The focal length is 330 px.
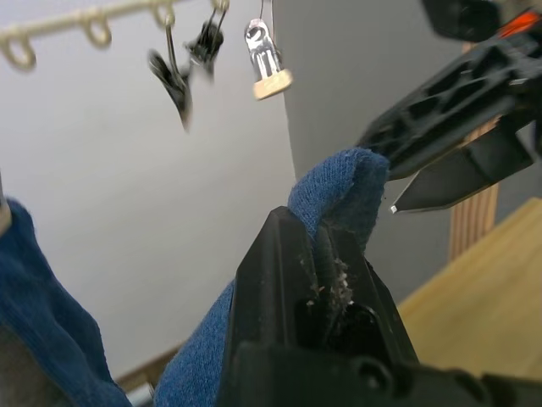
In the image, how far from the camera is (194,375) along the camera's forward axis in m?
0.083

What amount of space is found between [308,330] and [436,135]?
86 millimetres

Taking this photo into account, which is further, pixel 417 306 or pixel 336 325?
pixel 417 306

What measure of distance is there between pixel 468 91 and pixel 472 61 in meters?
0.013

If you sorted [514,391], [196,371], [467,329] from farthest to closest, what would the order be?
1. [467,329]
2. [196,371]
3. [514,391]

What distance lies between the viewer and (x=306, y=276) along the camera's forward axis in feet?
0.219

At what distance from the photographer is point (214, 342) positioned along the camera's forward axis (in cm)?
8.4

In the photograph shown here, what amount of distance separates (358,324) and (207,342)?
0.042m

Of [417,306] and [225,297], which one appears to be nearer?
[225,297]

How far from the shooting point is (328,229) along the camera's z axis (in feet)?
0.274

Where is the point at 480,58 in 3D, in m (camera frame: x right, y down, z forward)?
(0.072, -0.050, 0.114)

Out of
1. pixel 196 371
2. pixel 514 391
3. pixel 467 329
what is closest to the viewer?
pixel 514 391

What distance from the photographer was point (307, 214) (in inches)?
3.51

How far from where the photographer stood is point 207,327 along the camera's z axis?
0.292 ft

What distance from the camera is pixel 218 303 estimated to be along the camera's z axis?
3.57 inches

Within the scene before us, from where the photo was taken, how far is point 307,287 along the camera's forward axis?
0.213ft

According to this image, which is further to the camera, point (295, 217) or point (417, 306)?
point (417, 306)

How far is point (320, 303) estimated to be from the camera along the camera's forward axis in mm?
65

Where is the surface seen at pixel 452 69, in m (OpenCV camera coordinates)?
(0.063, -0.046, 0.116)

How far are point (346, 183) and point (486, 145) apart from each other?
0.253ft

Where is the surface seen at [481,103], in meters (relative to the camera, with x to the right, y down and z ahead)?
(0.069, -0.032, 0.109)

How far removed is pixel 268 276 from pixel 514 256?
382 millimetres

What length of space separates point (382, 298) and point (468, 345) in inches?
10.98
